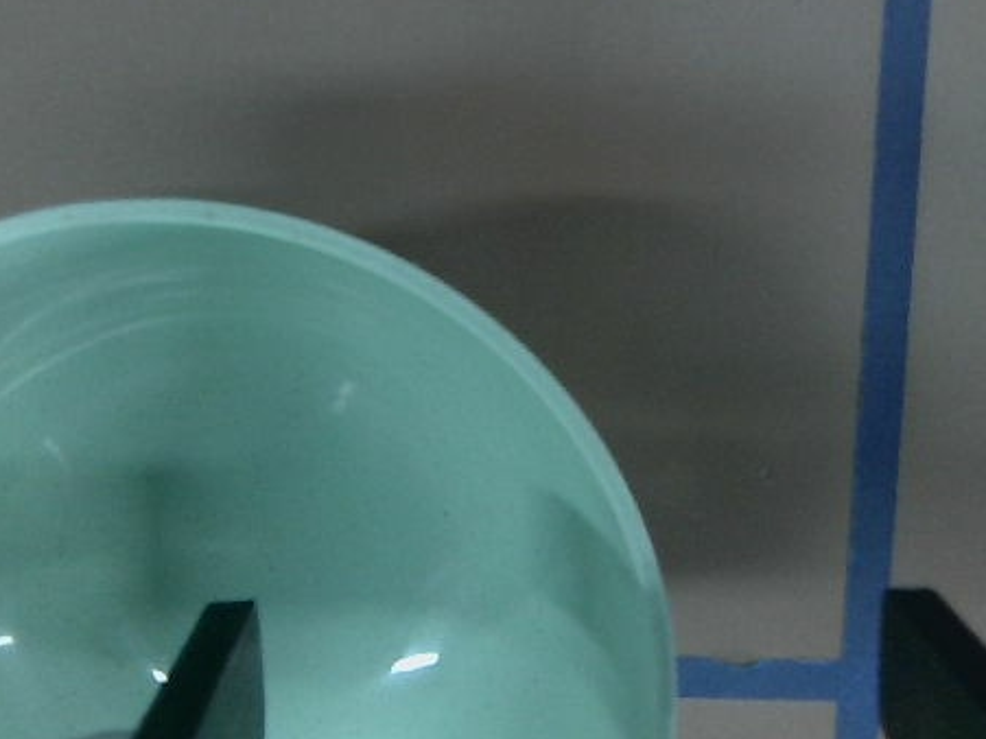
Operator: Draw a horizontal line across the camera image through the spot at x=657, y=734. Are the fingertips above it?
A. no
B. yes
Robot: B
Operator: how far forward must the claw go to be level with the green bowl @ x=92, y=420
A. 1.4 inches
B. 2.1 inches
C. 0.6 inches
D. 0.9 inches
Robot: A
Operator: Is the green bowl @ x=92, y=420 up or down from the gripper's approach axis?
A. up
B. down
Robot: A
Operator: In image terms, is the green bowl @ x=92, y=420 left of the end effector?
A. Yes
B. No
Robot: A
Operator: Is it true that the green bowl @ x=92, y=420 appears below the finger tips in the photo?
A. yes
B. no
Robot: B
